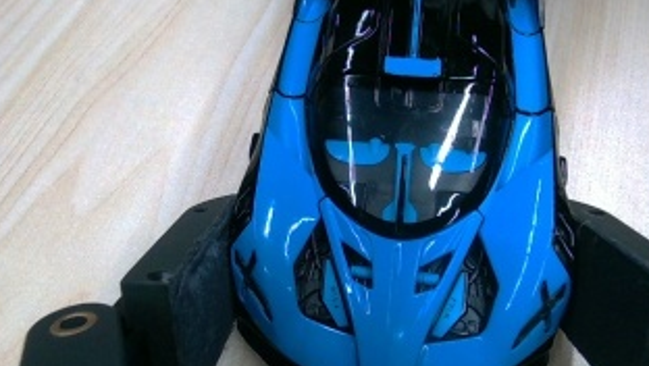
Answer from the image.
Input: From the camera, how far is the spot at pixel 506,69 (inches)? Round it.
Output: I'd estimate 3 in.
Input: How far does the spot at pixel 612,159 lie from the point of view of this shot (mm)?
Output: About 116 mm from the camera.
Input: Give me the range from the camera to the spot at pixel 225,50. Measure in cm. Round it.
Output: Approximately 14 cm.
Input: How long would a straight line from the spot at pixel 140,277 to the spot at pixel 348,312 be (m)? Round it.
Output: About 0.03 m apart.
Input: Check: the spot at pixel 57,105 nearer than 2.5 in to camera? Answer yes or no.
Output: no
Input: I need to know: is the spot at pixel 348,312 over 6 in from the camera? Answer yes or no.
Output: no
